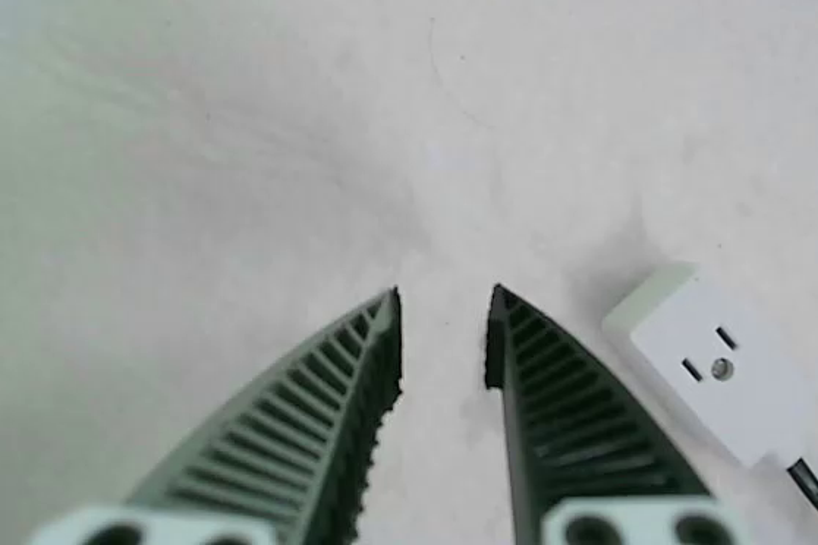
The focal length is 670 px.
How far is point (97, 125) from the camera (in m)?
0.169
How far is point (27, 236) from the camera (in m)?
0.167
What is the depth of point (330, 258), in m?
0.170
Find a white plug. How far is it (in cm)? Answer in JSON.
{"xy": [714, 362], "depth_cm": 15.6}
